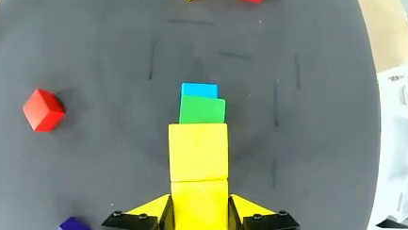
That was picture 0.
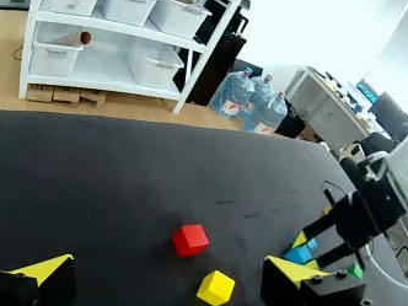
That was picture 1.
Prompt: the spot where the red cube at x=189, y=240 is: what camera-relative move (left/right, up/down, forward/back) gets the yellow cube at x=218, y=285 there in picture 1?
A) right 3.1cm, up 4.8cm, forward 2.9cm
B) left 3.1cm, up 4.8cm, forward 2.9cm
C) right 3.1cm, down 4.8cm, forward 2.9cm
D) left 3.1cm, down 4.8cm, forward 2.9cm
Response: B

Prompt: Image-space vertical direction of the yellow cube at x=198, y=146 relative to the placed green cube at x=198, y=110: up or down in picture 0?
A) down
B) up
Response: A

